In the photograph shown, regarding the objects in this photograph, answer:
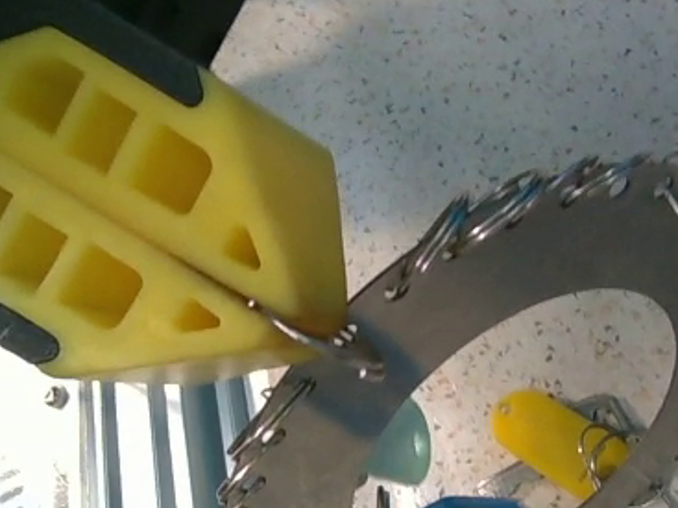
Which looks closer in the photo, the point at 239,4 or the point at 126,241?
the point at 126,241

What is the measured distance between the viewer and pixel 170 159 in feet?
0.350

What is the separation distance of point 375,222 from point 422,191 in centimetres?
2.3

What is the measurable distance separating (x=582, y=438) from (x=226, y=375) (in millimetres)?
139

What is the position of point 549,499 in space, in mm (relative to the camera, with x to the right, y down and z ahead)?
(66, 76, 218)

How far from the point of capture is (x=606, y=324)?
9.13 inches

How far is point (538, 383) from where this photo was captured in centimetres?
23.6

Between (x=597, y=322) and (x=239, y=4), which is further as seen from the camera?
(x=597, y=322)

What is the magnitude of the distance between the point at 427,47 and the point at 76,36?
9.54 inches

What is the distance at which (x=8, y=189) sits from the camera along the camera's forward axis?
108 millimetres

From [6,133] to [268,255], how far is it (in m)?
0.043

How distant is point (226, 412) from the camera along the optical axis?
12.00 inches

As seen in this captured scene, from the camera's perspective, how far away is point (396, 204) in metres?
0.300

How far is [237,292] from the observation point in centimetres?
10.3

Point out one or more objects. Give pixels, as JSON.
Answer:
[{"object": "keyring", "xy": [579, 242]}]

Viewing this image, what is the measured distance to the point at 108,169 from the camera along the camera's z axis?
10.8 cm

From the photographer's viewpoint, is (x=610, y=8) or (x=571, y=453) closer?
(x=571, y=453)

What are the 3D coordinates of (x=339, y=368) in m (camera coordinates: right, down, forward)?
(0.000, 0.018, 0.114)
